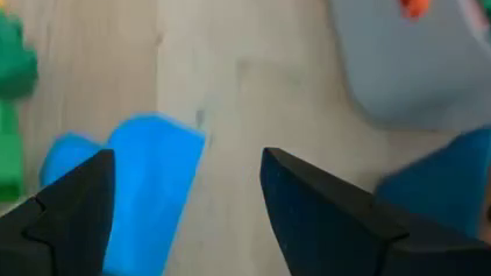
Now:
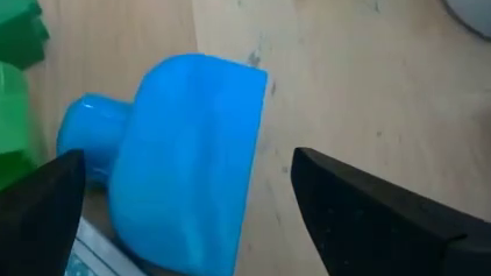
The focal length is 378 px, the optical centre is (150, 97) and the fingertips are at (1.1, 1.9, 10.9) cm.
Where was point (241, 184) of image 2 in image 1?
[174, 217]
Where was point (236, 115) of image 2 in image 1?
[179, 172]
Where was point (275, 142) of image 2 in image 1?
[204, 187]
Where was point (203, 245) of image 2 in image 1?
[139, 259]
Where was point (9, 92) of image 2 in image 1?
[6, 132]
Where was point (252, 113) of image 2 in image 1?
[189, 167]
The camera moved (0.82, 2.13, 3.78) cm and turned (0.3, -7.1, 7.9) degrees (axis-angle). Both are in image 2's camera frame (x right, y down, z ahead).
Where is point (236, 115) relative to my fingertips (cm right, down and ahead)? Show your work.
Match in image 1: (179, 172)
Lens distortion: small
Corrected for the turn = (179, 172) rotated by (-0.3, 7.1, -7.9) degrees = (237, 167)
Shift in y = 167 - 115 = 52 px
Pixels from centre = 167 - 97 = 70 px
Depth = (focal length · move down - pixels from centre · move ahead) / shift = (378 · 2.13 - 70 · 3.78) / 52 = (805.14 - 264.6) / 52 = 540.54 / 52 = 10.4 cm
Right of the camera = (x - centre x) · depth / focal length = (236 - 150) · 10.4 / 378 = 2.4 cm
Down from the camera = (y - centre y) · depth / focal length = (115 - 97) · 10.4 / 378 = 0.5 cm
From the fingertips = (right, down, depth) - fingertips = (2.4, 0.5, 10.4) - (1.1, 1.9, 10.9) = (1.3, -1.4, -0.5) cm
Between the fingers? maybe
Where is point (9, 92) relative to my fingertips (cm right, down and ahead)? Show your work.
Match in image 1: (6, 132)
Lens distortion: small
Corrected for the turn = (6, 132) rotated by (-0.3, 7.1, -7.9) degrees = (63, 148)
Shift in y = 148 - 92 = 56 px
Pixels from centre = 148 - 97 = 51 px
Depth = (focal length · move down - pixels from centre · move ahead) / shift = (378 · 2.13 - 51 · 3.78) / 56 = (805.14 - 192.78) / 56 = 612.36 / 56 = 10.9 cm
Right of the camera = (x - centre x) · depth / focal length = (9 - 150) · 10.9 / 378 = -4.1 cm
Down from the camera = (y - centre y) · depth / focal length = (92 - 97) · 10.9 / 378 = -0.1 cm
From the fingertips = (right, down, depth) - fingertips = (-4.1, -0.1, 10.9) - (1.1, 1.9, 10.9) = (-5.2, -2.0, 0.0) cm
Between the fingers? no
